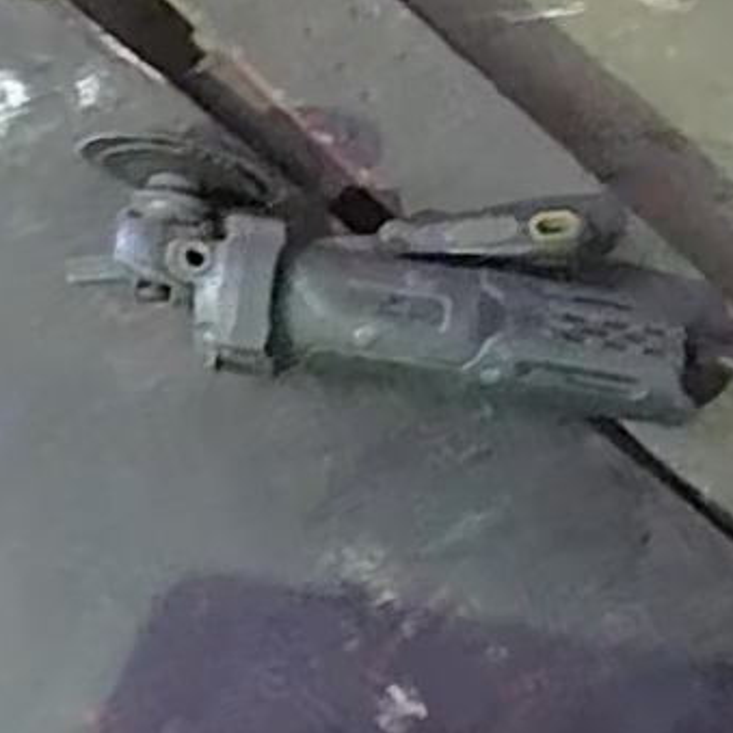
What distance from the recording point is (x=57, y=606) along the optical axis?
0.585m

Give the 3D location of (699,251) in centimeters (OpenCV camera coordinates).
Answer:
(20.3, -7.0, 77.7)

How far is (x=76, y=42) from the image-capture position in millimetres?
666

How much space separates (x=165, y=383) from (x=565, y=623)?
215 mm

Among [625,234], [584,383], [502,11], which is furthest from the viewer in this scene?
[502,11]

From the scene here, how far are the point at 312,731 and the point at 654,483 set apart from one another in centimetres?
19.1

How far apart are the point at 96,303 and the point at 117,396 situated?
4.7 centimetres

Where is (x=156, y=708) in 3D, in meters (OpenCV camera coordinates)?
(-0.092, 0.149, 0.576)

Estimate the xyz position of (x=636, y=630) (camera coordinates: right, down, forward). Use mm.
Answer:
(121, 118, 585)

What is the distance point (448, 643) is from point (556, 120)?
373 mm

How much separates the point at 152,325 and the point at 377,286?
11.8cm

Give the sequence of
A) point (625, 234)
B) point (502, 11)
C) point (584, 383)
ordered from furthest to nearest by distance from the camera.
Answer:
1. point (502, 11)
2. point (625, 234)
3. point (584, 383)

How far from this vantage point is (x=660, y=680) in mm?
581

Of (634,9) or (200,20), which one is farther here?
(634,9)

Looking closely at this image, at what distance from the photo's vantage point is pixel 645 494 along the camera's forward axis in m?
0.599

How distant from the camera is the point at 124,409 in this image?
610mm

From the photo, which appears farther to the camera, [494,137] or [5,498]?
[494,137]

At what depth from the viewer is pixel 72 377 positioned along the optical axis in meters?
0.614

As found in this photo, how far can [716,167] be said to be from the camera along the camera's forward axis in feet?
2.619

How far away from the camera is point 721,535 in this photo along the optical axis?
59.6cm

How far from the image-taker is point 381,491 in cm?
60.4

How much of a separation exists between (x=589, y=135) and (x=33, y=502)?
418 millimetres
